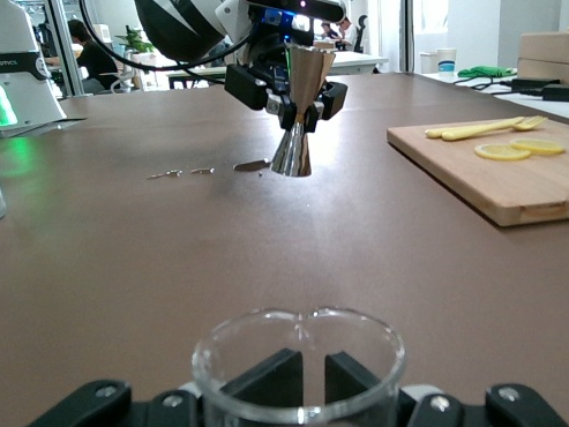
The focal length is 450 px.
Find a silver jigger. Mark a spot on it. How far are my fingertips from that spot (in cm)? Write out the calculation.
Where the fingertips would meet: at (318, 361), depth ≈ 16.4 cm
Silver jigger: at (292, 154), depth ≈ 41.0 cm
Forward = object depth - fingertip depth = 41.0 - 16.4 = 24.6 cm
Right of the fingertips ≈ -4.0 cm
Down from the fingertips ≈ -10.1 cm
Straight-line distance = √(forward² + right² + down²) = √(24.6² + (-4.0)² + (-10.1)²) = 26.9 cm
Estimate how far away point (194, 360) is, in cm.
11.1
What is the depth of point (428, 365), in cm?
20.9
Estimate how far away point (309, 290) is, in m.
0.278
